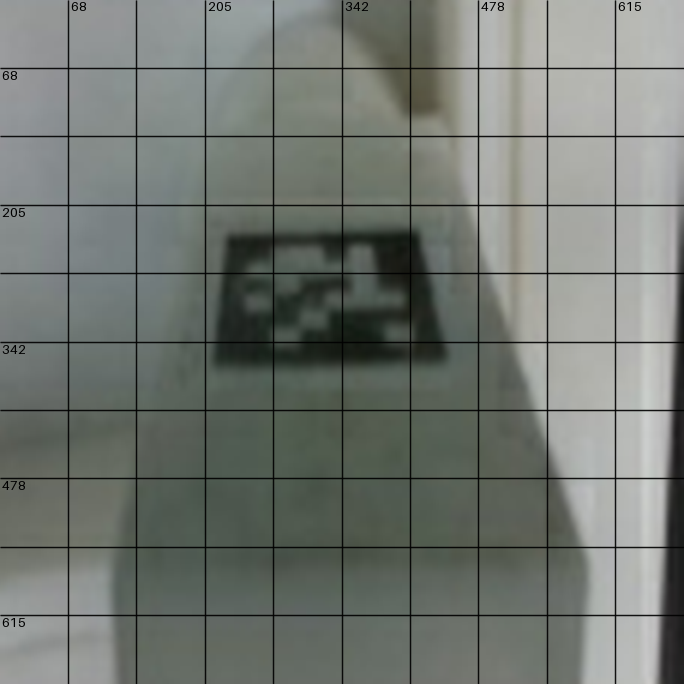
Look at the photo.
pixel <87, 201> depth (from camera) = 0.15 m.
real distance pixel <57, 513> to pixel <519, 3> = 0.08 m.
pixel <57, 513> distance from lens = 0.15 m.
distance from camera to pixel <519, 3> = 0.12 m.
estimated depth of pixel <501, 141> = 0.13 m.
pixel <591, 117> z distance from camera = 0.13 m.
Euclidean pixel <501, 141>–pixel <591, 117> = 0.01 m.
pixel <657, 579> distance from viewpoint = 0.15 m.
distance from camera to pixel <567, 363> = 0.14 m.
